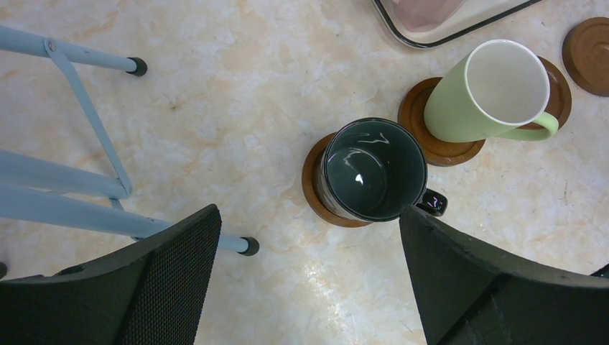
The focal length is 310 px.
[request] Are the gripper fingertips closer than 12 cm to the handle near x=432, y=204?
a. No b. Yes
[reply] a.
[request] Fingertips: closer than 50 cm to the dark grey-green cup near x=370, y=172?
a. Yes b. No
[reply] a.
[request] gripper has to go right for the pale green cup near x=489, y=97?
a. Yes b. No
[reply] a.
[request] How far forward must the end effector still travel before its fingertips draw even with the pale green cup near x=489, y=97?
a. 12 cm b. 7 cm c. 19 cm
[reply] c.
